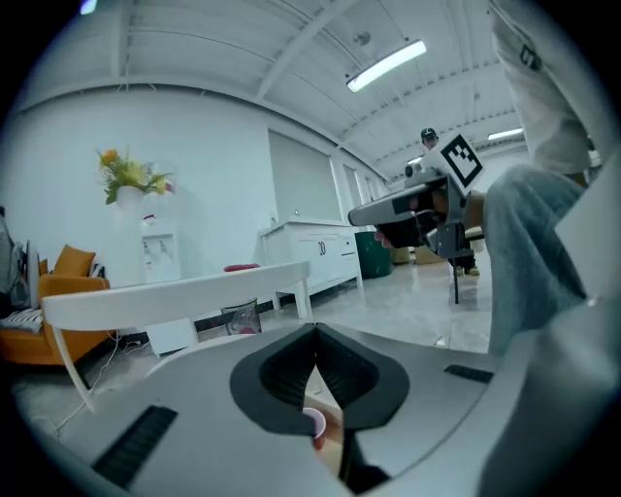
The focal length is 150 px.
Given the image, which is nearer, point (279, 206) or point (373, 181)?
point (279, 206)

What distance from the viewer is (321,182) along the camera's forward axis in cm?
246.6

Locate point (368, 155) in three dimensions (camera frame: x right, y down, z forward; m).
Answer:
(1.490, -2.571, 3.421)

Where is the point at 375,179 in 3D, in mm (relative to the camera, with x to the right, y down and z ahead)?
(1996, -2279, 4173)

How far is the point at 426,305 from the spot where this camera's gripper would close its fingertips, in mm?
1076

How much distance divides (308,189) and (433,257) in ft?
7.813

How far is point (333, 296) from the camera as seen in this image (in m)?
1.551

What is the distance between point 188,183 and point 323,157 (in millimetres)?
2469

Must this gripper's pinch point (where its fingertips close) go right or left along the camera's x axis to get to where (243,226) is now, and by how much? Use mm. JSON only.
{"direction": "left", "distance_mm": 689}

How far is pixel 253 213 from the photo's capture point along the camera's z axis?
1.434m

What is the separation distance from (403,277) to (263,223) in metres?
1.823

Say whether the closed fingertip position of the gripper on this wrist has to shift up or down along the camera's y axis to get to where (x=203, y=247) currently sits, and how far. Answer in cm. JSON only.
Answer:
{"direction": "up", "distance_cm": 8.6}

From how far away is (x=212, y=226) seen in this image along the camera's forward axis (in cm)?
114.5

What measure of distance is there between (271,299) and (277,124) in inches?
99.10

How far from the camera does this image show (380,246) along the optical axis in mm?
1930

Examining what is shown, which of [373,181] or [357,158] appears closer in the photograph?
[357,158]

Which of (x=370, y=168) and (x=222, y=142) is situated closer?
(x=222, y=142)

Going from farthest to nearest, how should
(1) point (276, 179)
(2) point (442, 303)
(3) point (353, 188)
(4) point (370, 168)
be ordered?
(4) point (370, 168) → (3) point (353, 188) → (1) point (276, 179) → (2) point (442, 303)

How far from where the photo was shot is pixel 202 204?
3.607ft

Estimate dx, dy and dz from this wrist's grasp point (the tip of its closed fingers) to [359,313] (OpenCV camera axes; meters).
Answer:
(0.329, 0.398, 0.881)

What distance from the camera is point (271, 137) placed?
1829mm

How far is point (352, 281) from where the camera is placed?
81.87 inches

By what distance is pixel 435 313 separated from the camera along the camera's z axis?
26.70 inches

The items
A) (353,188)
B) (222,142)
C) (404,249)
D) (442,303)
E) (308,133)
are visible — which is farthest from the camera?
(353,188)

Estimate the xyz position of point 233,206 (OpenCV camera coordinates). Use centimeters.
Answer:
(-77.5, -43.5, 129.6)

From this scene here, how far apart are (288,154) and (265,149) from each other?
503 millimetres

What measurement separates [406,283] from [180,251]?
7.017ft
